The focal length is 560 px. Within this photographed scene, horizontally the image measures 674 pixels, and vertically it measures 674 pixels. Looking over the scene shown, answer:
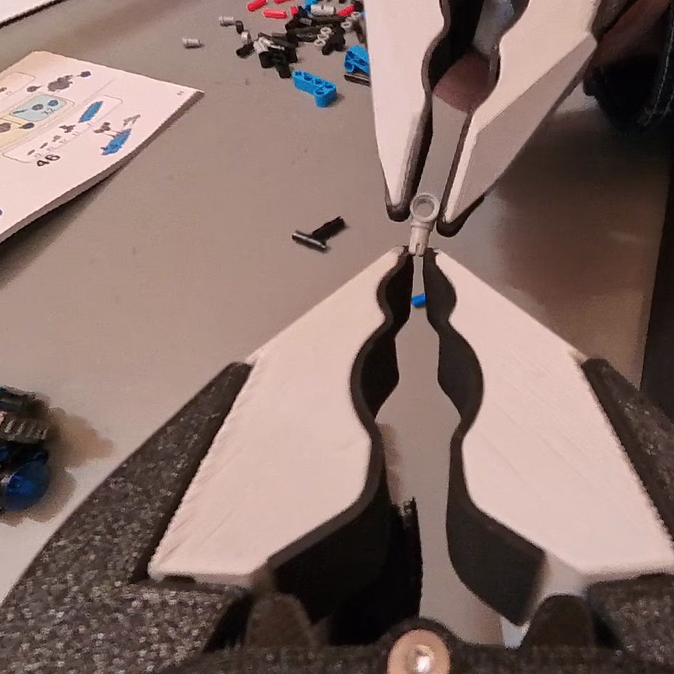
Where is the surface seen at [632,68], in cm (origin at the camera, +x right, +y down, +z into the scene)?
(13.9, -12.5, 23.0)

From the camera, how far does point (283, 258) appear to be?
262 mm

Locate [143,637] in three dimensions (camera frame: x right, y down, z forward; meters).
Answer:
(-0.019, 0.030, 0.063)

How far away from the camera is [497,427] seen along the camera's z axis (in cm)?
8.0

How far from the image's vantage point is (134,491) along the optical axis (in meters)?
0.079

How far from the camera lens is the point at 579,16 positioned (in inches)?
5.22

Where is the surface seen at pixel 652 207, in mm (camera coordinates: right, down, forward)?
(160, -65, 250)

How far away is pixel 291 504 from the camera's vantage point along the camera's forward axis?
74 millimetres

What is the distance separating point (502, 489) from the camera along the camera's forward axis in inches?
2.80

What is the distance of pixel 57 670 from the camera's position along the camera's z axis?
0.062 m

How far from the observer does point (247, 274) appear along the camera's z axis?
25.9 centimetres

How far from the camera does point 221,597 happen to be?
65 millimetres
